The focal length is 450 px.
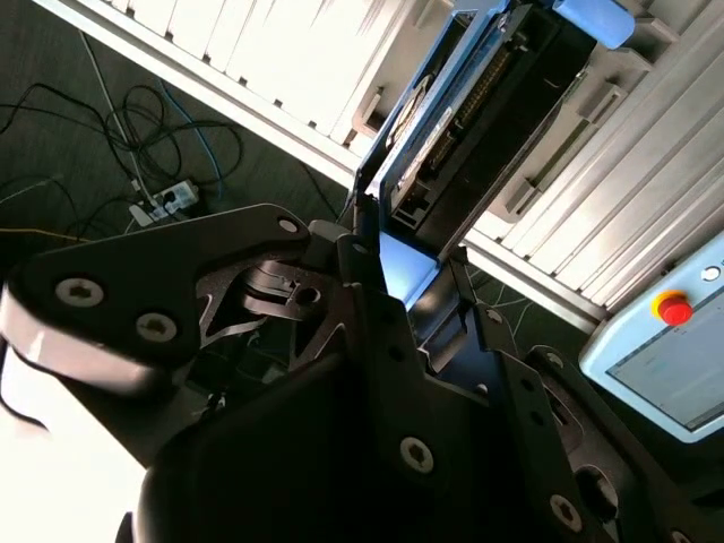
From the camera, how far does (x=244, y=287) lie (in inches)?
4.16

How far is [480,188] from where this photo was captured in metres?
0.133

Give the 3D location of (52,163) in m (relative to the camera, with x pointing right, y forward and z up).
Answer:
(-0.946, 1.361, 0.326)

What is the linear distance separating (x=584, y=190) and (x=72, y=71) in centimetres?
136.9

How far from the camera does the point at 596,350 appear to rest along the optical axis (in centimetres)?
51.6

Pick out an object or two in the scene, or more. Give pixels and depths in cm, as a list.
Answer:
- disk [453,119]: 12.9 cm

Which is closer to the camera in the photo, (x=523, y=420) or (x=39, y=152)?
(x=523, y=420)

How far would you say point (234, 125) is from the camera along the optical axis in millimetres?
1271

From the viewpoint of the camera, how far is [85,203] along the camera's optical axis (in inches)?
55.66

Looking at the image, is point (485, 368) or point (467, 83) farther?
point (467, 83)

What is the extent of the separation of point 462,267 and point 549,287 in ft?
1.398

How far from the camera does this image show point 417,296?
0.141m

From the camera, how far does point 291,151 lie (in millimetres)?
469

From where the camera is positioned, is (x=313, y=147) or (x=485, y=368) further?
(x=313, y=147)

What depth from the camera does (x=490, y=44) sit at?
125 millimetres

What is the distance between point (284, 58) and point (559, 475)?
43.5cm

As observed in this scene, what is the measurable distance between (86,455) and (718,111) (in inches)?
21.52

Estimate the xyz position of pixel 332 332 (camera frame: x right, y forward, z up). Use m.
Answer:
(-0.006, 0.098, -0.014)
